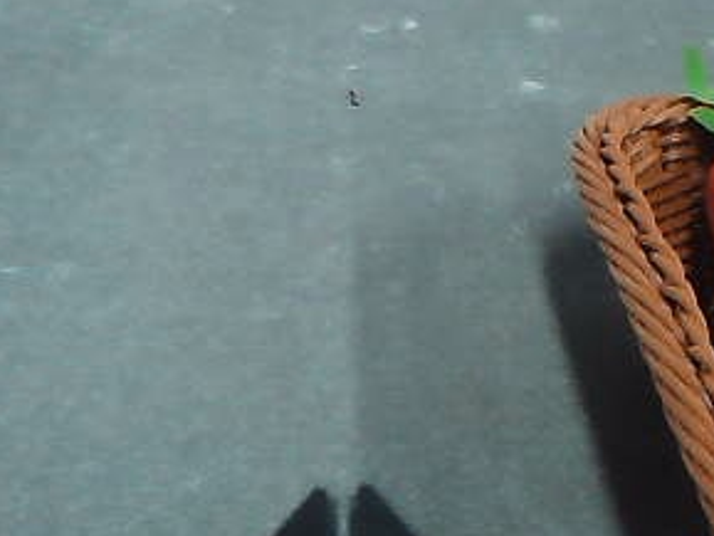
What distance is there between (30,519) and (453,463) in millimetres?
110

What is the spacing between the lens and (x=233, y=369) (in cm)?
33.3

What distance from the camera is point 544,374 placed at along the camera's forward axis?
332mm

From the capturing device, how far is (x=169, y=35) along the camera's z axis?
0.539 metres

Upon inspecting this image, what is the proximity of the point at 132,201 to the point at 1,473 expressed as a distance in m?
0.140

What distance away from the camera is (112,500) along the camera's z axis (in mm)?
289

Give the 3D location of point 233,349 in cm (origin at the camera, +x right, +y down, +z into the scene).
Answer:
(-3.8, 2.5, 34.1)

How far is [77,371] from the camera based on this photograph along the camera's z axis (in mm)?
331

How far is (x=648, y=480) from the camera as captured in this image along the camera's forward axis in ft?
0.971

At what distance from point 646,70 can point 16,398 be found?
1.062 feet

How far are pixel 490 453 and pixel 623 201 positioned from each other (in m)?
0.076

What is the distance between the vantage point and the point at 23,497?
289 mm

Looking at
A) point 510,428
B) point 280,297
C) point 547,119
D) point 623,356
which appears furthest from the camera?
point 547,119

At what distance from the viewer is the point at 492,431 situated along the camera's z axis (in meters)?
0.312

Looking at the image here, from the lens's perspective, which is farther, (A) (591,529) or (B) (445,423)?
(B) (445,423)

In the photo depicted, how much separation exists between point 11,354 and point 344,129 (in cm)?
17.8

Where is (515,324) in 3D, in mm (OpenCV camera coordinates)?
(50, 18, 352)

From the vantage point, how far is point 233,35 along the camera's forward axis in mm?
540

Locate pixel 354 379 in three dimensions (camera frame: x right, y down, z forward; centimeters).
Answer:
(-0.1, 3.3, 33.0)

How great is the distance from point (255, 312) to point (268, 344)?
1.8 cm

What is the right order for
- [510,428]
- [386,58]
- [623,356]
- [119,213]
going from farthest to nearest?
1. [386,58]
2. [119,213]
3. [623,356]
4. [510,428]

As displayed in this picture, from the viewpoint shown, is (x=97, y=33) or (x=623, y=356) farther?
(x=97, y=33)

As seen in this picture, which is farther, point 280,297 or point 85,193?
point 85,193
